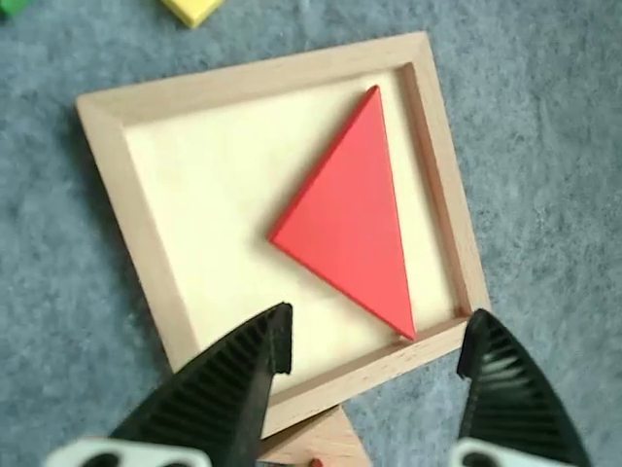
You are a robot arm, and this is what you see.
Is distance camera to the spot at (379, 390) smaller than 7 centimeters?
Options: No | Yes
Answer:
No
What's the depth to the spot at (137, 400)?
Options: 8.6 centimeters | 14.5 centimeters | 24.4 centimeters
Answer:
14.5 centimeters
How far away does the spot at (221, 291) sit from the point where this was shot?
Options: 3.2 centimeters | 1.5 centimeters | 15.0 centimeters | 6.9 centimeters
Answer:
15.0 centimeters
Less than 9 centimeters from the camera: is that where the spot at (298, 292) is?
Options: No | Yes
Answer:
No
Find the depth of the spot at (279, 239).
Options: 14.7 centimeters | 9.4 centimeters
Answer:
14.7 centimeters
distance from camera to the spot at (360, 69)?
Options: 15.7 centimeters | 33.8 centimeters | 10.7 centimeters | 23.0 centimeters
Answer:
15.7 centimeters
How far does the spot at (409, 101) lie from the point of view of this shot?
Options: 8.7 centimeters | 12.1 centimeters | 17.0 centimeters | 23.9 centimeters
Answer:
17.0 centimeters
